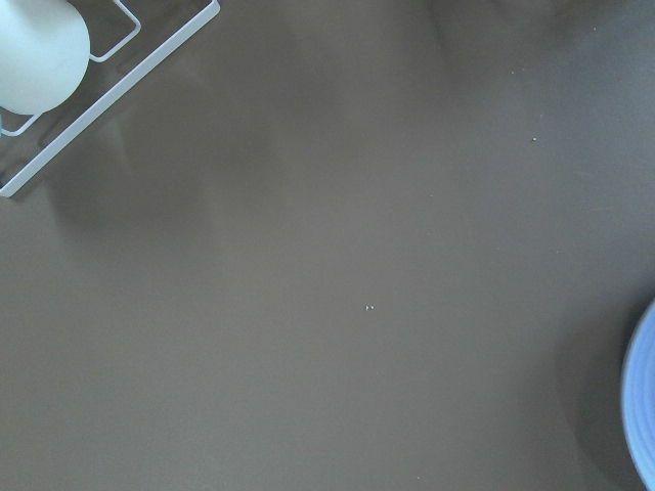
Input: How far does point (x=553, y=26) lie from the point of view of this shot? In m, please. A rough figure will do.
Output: 0.35
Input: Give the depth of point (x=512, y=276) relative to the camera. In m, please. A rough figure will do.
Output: 0.35
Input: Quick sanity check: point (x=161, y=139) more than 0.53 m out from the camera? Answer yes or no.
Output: No
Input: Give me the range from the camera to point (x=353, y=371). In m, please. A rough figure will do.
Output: 0.36
